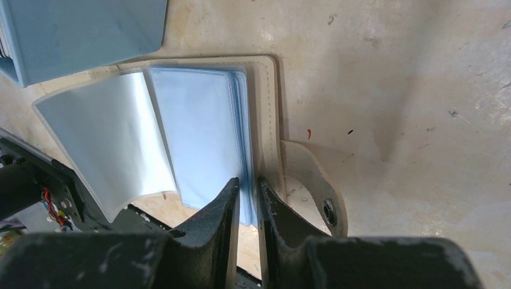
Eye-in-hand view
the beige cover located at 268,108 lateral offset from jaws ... 0.4 inches right.
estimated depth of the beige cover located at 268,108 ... 4.8 inches.
